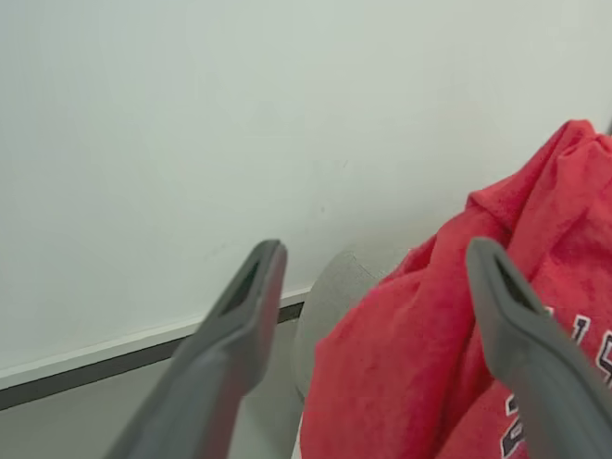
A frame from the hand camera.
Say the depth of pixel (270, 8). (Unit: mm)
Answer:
around 628 millimetres
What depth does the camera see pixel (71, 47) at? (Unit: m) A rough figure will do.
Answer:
around 0.53 metres
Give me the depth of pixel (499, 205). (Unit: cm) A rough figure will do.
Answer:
around 19 centimetres
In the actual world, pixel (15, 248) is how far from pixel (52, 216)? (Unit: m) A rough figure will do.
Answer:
around 0.06 metres
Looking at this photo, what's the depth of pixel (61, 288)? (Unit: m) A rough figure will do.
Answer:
around 0.66 metres
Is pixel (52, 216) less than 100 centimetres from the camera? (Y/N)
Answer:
Y
